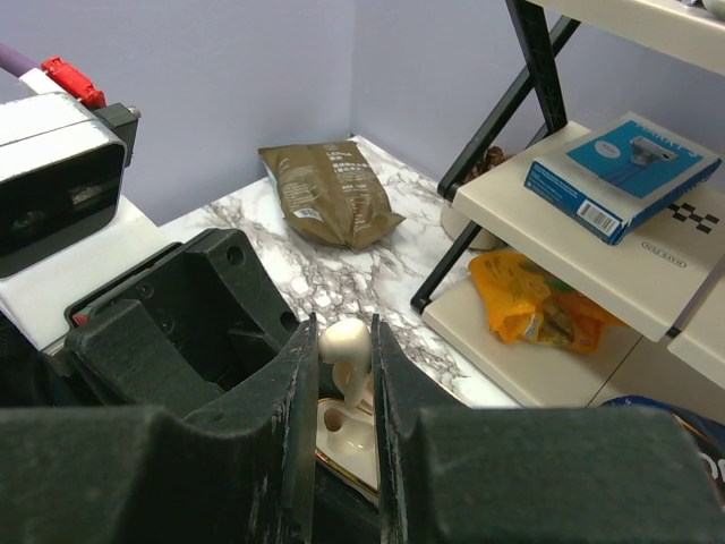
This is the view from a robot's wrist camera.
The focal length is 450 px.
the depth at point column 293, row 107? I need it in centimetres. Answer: 83.1
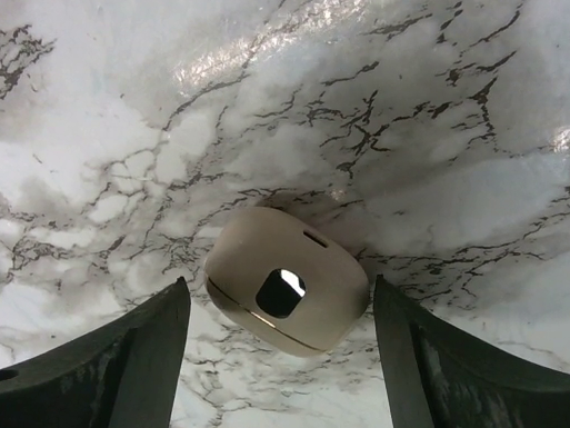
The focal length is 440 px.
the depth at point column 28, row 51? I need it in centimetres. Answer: 15.4
